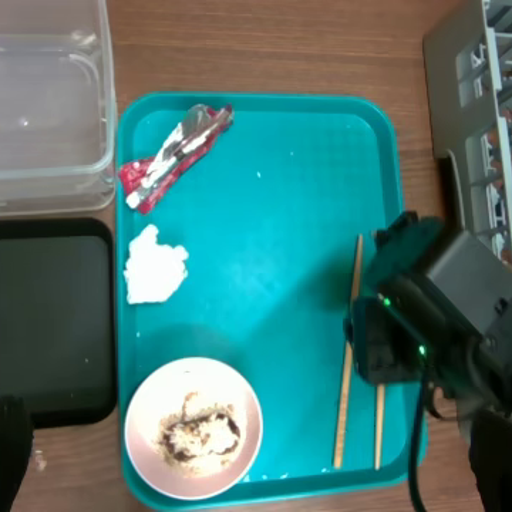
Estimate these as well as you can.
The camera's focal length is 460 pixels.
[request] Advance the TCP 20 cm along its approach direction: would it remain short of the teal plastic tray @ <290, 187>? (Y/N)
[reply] Y
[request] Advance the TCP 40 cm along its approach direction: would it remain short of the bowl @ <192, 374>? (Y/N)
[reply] N
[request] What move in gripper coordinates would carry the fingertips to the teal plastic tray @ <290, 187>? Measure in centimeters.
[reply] right: 4.1 cm; down: 8.1 cm; forward: 41.5 cm
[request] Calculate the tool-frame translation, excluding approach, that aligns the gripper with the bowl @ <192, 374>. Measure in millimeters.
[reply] left: 56 mm; down: 216 mm
